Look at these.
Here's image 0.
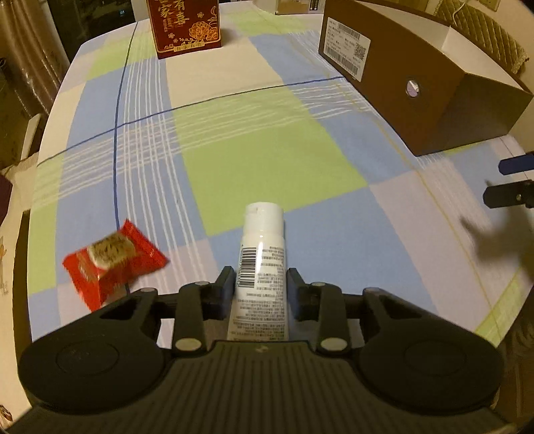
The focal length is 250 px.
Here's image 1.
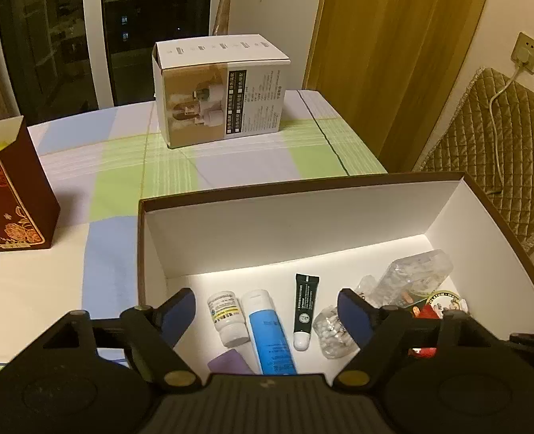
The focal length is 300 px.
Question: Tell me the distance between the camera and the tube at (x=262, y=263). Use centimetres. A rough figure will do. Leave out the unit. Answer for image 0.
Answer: 14

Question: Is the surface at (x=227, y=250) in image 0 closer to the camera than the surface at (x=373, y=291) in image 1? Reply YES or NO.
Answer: YES

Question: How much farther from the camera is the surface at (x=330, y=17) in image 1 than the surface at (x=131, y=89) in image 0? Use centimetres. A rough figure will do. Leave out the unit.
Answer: 20

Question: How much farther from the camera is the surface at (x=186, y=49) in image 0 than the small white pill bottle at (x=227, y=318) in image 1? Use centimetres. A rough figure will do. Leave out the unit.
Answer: 8

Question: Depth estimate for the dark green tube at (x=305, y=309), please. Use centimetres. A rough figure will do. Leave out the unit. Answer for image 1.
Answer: 28

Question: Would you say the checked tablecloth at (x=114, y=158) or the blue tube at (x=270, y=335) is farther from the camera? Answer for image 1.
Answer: checked tablecloth

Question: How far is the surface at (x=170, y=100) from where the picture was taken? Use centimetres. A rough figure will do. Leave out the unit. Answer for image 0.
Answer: 27

